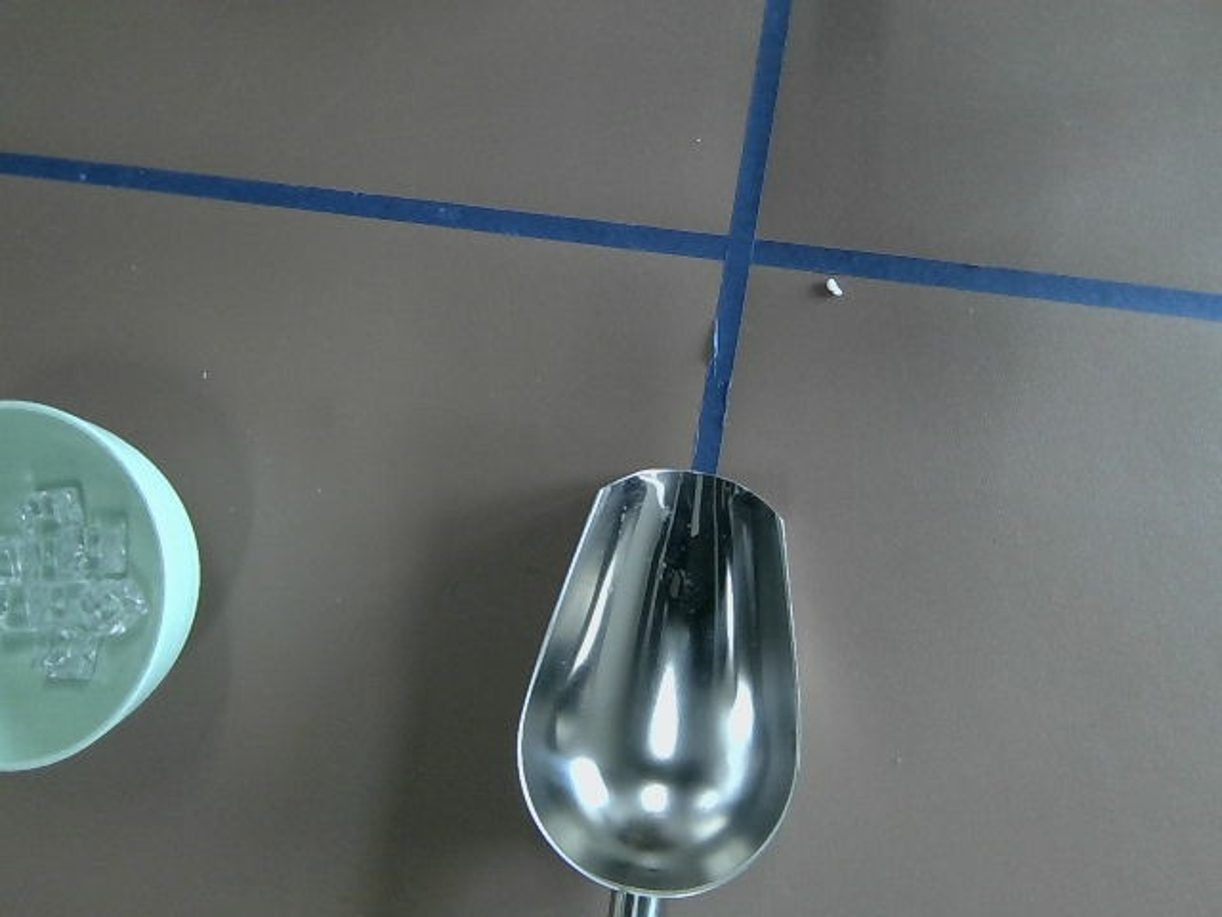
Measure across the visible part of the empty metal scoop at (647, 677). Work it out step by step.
Physical span ≈ 9.8 cm
Endpoints: (540, 646), (799, 722)
Span in pixels = √((799 - 540)² + (722 - 646)²) = 270 px
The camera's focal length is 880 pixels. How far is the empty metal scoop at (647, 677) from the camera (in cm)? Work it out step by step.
Depth = focal length × physical span / span in pixels = 880 × 9.8 / 270 = 31.9 cm
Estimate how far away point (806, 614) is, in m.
0.341
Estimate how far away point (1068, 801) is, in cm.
32.7
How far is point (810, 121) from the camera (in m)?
0.348
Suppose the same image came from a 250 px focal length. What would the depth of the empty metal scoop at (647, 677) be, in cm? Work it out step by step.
Depth = focal length × physical span / span in pixels = 250 × 9.8 / 270 = 9.1 cm
